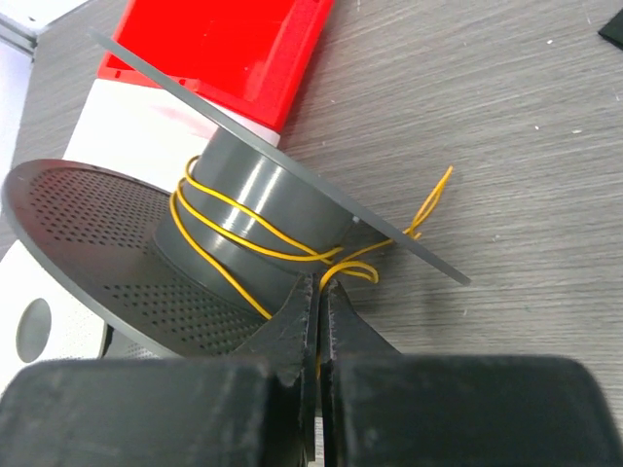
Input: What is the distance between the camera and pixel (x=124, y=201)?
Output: 20.4 centimeters.
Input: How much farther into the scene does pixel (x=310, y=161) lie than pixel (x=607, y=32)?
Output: 9.7 centimeters.
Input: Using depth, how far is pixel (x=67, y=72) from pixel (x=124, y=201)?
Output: 50.1 centimeters.
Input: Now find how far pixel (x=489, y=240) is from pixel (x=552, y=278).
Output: 4.0 centimeters.
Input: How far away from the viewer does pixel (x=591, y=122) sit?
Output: 23.4 centimeters.
